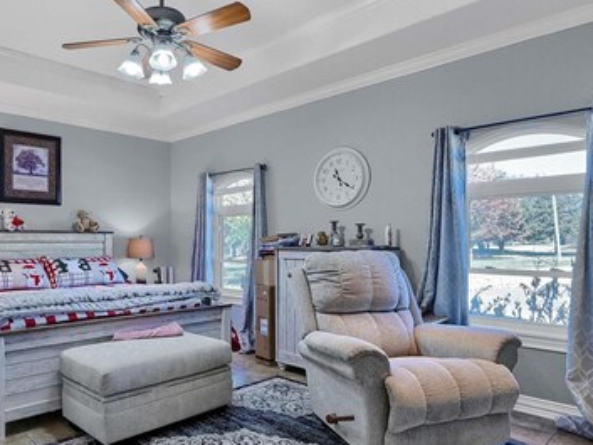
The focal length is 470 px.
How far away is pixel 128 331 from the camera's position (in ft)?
10.5

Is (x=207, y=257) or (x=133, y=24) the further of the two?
(x=207, y=257)

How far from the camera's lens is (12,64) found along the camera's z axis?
4.17 meters

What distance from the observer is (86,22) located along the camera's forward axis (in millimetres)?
3629

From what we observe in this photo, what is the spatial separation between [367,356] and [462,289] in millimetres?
1678

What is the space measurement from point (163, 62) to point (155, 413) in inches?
88.1

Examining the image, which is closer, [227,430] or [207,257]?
[227,430]

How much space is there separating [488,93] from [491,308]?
1.63m

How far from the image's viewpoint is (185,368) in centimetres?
285

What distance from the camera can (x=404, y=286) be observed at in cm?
346

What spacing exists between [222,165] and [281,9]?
2.25 metres

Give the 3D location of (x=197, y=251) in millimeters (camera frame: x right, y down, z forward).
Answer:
(-1248, 357, 5719)

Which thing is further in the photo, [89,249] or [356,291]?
[89,249]

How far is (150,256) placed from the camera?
221 inches

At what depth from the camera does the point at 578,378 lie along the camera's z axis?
3.38 m

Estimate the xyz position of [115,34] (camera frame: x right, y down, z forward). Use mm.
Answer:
(-1550, -1599, 3862)

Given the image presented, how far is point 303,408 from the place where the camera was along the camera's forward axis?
132 inches

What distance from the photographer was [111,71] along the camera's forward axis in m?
4.71

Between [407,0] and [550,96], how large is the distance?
117 centimetres

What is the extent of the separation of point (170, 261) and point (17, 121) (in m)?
2.60

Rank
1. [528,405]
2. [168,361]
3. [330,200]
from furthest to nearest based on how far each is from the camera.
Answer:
1. [330,200]
2. [528,405]
3. [168,361]

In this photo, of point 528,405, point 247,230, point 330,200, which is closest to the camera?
point 528,405

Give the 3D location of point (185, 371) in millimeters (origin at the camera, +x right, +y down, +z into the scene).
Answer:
(-701, 939, 2846)
